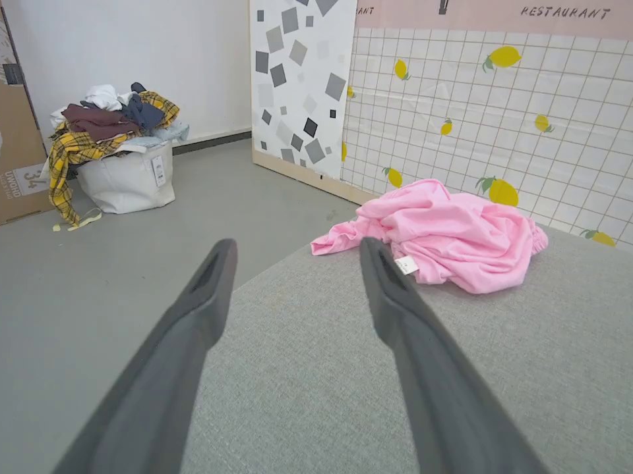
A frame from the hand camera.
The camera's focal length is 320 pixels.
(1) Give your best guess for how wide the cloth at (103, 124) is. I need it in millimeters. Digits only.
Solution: 107
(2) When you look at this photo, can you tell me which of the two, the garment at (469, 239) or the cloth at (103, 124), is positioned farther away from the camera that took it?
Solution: cloth
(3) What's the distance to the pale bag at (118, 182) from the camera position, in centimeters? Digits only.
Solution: 119
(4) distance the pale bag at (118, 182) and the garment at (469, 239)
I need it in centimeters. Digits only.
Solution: 120
